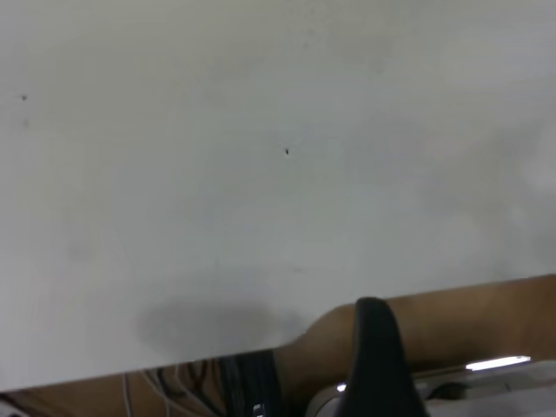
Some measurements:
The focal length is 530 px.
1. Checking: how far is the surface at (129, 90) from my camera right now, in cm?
Maybe 42 centimeters.
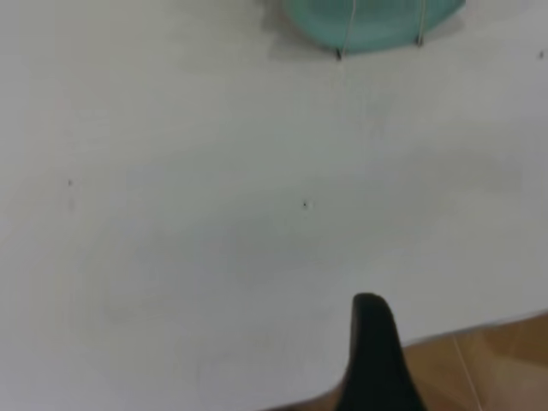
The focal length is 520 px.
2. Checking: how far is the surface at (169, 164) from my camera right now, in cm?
Maybe 46 centimeters.
